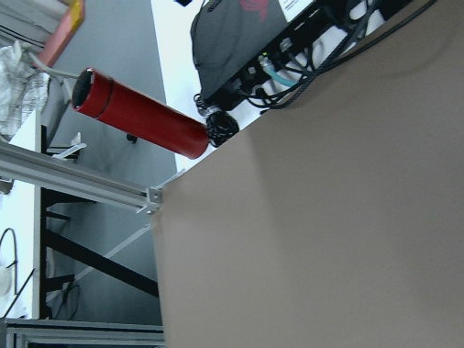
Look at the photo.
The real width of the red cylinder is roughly 6.1 cm.
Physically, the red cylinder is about 23.5 cm in length.
